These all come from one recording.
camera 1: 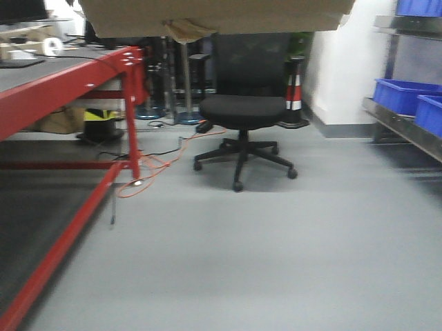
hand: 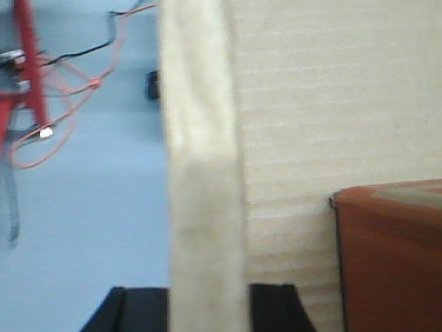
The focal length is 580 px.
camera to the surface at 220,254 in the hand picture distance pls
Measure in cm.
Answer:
8
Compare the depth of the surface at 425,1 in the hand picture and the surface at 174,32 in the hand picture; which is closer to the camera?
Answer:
surface at 174,32 in the hand picture
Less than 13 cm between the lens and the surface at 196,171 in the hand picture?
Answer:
yes
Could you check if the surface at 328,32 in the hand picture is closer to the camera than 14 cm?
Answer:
no
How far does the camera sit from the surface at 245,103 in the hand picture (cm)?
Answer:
26
